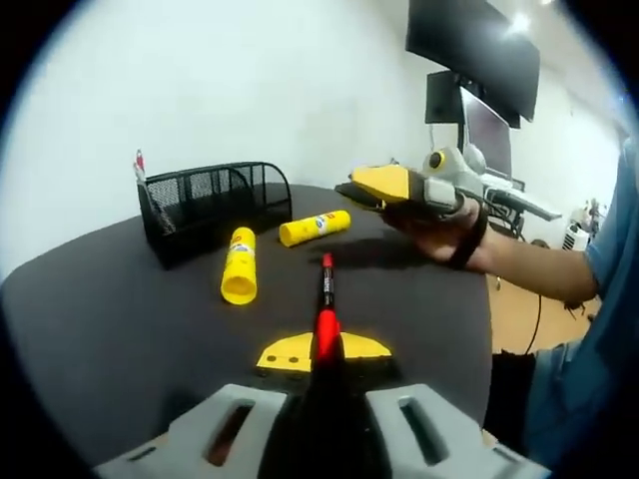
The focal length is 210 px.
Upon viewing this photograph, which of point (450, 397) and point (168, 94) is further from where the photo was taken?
point (168, 94)

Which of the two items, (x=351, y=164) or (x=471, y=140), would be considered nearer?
(x=471, y=140)

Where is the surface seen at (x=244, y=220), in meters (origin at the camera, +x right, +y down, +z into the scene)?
(-0.112, -0.027, 0.285)

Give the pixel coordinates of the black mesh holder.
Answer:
[205,205]

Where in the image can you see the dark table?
(100, 319)

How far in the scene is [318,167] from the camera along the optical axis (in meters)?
1.01

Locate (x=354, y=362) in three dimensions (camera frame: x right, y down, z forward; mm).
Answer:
(14, 53, 79)

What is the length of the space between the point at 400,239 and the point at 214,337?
282 millimetres

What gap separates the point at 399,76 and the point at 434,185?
2.13 metres

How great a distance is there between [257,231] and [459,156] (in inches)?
11.68

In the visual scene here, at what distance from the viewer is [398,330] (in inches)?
5.59

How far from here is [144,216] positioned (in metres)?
0.23

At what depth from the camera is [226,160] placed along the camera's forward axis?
1.999ft

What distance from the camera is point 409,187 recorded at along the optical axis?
16.5cm

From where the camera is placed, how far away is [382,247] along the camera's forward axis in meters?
0.28

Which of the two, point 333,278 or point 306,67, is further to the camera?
point 306,67

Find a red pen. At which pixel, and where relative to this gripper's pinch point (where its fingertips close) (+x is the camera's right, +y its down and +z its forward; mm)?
(325, 299), offset (5, -2, 38)

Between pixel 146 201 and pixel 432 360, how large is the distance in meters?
0.34

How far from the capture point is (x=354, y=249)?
0.891 ft

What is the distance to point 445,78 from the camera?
77.3cm
